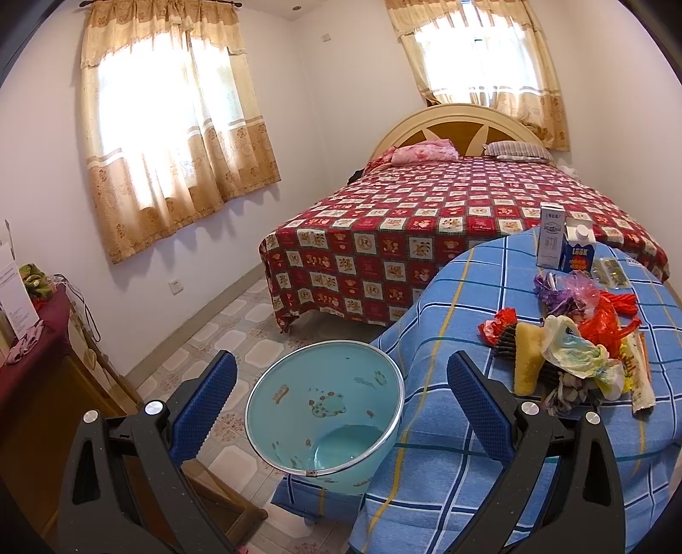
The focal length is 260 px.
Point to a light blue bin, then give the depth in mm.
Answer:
[324,409], 479 mm

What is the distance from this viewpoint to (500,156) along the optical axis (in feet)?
5.87

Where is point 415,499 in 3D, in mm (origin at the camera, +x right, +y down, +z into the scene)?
(83, 243, 208)

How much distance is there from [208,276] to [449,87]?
2.82 metres

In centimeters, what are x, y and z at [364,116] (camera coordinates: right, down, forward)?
(25.5, -180.5, 249.0)

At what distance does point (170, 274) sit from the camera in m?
1.47

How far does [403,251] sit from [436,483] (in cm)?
74.4

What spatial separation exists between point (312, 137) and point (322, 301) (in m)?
2.25

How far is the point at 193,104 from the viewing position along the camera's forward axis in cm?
130.1

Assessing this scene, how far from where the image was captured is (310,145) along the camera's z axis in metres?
2.62

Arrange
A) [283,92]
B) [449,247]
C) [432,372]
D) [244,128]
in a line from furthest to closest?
[283,92]
[244,128]
[449,247]
[432,372]

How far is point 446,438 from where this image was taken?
0.793 ft

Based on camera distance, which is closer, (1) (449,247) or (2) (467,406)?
(2) (467,406)

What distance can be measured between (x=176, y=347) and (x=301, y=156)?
2.15 meters

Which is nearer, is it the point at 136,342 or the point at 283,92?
the point at 136,342

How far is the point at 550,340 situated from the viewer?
0.662ft

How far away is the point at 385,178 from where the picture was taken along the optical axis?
1696 mm

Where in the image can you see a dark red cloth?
(43,343)

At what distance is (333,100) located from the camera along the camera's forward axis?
252.2 cm
